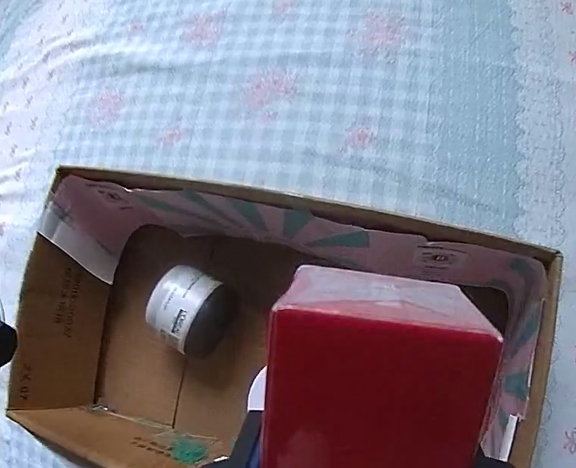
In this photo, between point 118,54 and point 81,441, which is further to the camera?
point 118,54

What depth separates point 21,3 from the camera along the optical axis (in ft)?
1.821

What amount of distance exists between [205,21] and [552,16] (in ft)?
1.060

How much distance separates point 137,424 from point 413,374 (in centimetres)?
29.2

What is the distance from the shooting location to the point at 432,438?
81mm

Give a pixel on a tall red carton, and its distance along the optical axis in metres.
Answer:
(375, 448), 0.083 metres

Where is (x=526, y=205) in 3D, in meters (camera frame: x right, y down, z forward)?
(0.169, -0.025, 0.303)

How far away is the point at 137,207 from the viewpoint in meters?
0.329

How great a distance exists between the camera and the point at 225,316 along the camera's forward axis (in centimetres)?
31.3

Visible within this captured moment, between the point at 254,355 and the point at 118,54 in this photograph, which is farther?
the point at 118,54

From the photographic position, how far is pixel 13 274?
0.412 m

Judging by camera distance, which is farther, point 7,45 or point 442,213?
point 7,45

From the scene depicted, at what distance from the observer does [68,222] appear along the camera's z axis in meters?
0.305

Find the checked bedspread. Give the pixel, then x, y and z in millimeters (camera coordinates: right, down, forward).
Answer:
(352,53), at (50, -153, 371)

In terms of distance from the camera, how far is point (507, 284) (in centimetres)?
26.3

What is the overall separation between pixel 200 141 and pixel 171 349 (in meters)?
0.171

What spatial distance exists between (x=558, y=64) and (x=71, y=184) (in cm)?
38.5

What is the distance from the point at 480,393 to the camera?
8.0 centimetres

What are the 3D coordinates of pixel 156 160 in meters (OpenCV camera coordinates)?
(-0.115, -0.066, 0.394)
